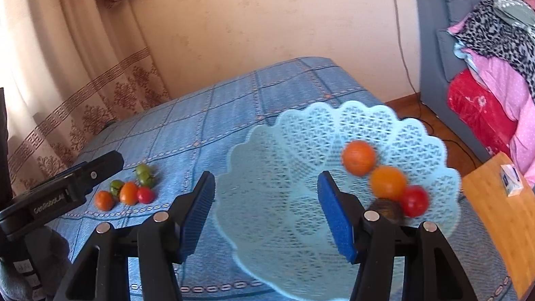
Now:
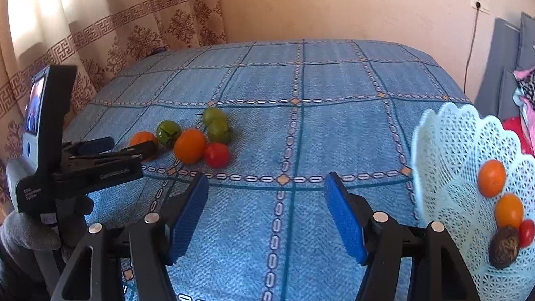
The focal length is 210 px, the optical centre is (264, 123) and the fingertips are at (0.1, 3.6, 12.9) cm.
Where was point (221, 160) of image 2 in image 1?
[147, 198]
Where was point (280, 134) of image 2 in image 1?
[183, 172]
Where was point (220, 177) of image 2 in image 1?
[149, 209]
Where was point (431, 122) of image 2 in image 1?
[264, 134]
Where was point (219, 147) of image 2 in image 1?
[144, 190]
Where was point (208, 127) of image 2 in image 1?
[139, 178]
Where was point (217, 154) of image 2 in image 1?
[143, 194]
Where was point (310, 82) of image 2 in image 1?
[208, 125]
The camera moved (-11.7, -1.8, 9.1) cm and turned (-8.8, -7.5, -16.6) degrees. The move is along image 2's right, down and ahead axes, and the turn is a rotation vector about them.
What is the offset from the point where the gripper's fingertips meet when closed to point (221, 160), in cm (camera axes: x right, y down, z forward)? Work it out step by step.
Match in image 1: (147, 198)
Lens distortion: too large to triangulate
Estimated depth ≈ 21.1 cm
Right of the camera ≈ -4.4 cm
Down from the camera ≈ 3.9 cm
Offset = (right, down, depth) - fingertips = (-4.4, 3.9, 21.1) - (0.1, 3.6, 12.9) = (-4.5, 0.3, 8.2) cm
Between the fingers? no
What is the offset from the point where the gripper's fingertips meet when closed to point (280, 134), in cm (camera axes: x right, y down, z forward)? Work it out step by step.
Match in image 1: (183, 172)
Lens distortion: too large to triangulate
Estimated depth ≈ 24.4 cm
Right of the camera = (x - centre x) * depth / focal length = (280 - 264) * 24.4 / 210 = 1.9 cm
Down from the camera = (y - centre y) * depth / focal length = (134 - 123) * 24.4 / 210 = 1.3 cm
Offset = (right, down, depth) - fingertips = (1.9, 1.3, 24.4) - (0.1, 3.6, 12.9) = (1.8, -2.3, 11.5) cm
Between the fingers? no
